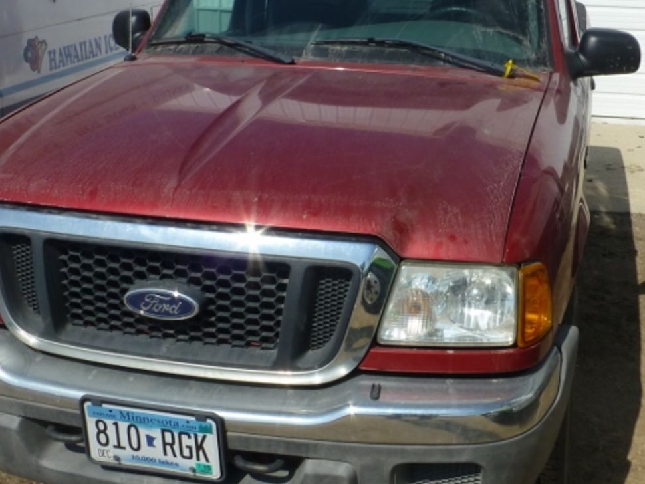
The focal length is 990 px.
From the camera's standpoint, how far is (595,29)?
3663mm

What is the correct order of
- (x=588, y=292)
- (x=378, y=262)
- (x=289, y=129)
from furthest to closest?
(x=588, y=292), (x=289, y=129), (x=378, y=262)

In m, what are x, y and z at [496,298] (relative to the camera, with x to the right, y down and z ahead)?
(0.43, 0.14, 2.41)

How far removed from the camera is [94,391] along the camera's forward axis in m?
2.56

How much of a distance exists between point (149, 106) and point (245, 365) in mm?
1024

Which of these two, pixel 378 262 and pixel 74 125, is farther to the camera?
pixel 74 125

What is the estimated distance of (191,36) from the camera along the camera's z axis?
12.7 ft

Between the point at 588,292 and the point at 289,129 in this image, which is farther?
the point at 588,292

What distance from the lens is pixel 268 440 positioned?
2452 mm

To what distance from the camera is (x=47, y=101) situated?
3437mm

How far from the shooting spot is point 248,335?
2.55 m

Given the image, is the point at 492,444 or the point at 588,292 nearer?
the point at 492,444

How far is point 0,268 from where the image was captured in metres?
2.68

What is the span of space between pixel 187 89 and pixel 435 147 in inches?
39.1

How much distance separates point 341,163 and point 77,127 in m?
0.89

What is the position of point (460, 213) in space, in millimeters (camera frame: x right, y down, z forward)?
(345, -73, 2451)

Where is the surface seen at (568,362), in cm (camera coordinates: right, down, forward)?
(66, 32, 262)

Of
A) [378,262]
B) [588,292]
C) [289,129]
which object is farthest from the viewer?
[588,292]

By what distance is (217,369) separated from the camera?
2.54 meters

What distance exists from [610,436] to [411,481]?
4.92 feet

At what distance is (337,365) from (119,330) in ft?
2.03

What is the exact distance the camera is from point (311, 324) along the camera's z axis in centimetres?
248

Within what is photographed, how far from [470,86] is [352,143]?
0.79 meters
